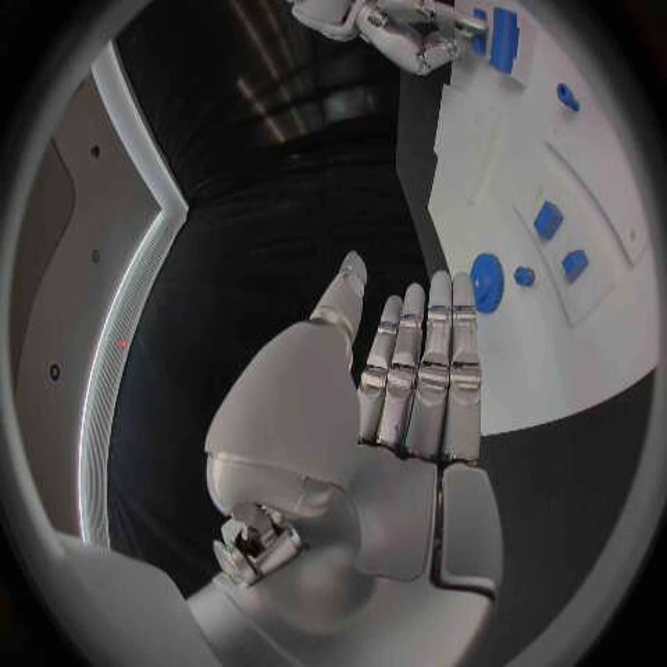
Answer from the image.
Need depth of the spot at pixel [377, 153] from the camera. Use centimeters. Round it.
85 cm
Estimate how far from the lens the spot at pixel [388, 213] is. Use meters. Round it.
0.76 m
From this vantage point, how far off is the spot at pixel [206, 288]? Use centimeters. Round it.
89 cm
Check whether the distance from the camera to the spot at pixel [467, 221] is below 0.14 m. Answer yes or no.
No
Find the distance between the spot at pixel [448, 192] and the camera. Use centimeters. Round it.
27 cm
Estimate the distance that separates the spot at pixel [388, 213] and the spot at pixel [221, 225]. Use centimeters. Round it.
103 cm
